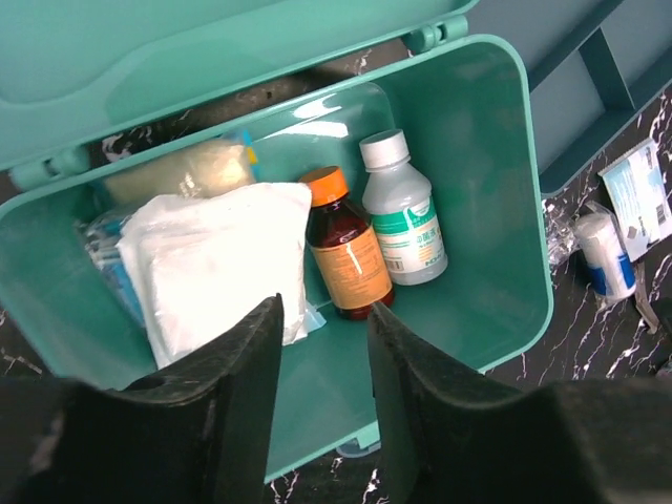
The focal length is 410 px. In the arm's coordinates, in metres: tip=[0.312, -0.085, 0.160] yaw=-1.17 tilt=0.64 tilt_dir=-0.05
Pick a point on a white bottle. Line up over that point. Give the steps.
White bottle: at (397, 193)
Going straight down, the gripper lands at: (279, 245)
Offset right in the picture ~ 0.078 m
Offset up in the picture ~ 0.022 m
Picture right, in the arm's axes = (cos(yaw), sin(yaw)) = (cos(-1.17), sin(-1.17)) = (0.390, -0.921)
Picture up, in the arm's axes = (-sin(yaw), cos(yaw)) = (0.921, 0.390)
Move = offset right * picture right + offset up * picture up = 0.078 * (0.390, -0.921) + 0.022 * (0.921, 0.390) = (0.051, -0.063) m
New position = tip + move = (0.312, -0.085) + (0.051, -0.063) = (0.363, -0.148) m
Length of the move = sqrt(0.051**2 + (-0.063)**2) = 0.081 m
Lined up already (within 0.02 m)? 0.081 >= 0.02, so no
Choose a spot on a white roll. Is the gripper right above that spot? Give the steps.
White roll: at (607, 261)
Going straight down, the gripper lands at: (279, 245)
Offset right in the picture ~ 0.290 m
Offset up in the picture ~ -0.047 m
Picture right, in the arm's axes = (cos(yaw), sin(yaw)) = (cos(-1.17), sin(-1.17)) = (0.390, -0.921)
Picture up, in the arm's axes = (-sin(yaw), cos(yaw)) = (0.921, 0.390)
Move = offset right * picture right + offset up * picture up = 0.290 * (0.390, -0.921) + (-0.047) * (0.921, 0.390) = (0.070, -0.285) m
New position = tip + move = (0.312, -0.085) + (0.070, -0.285) = (0.382, -0.370) m
Length of the move = sqrt(0.070**2 + (-0.285)**2) = 0.293 m
Lined up (within 0.02 m)? 0.293 >= 0.02, so no
